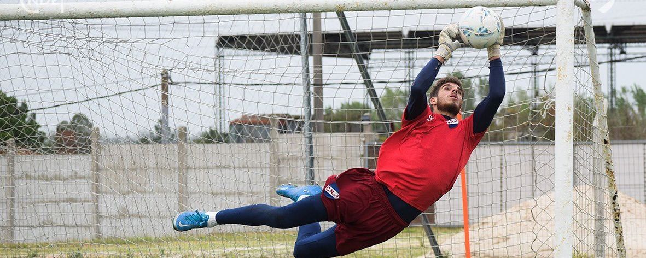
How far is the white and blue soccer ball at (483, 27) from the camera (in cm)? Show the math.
Edge pixels: (458, 26), (503, 26)
Physical size ≈ 31.5 cm
Apparent size = 503 − 458 = 45 px
Focal length ≈ 1210 px
Distance from the camera = focal length × physical size ÷ apparent size = 1210 × 31.5 ÷ 45 = 847.0 cm
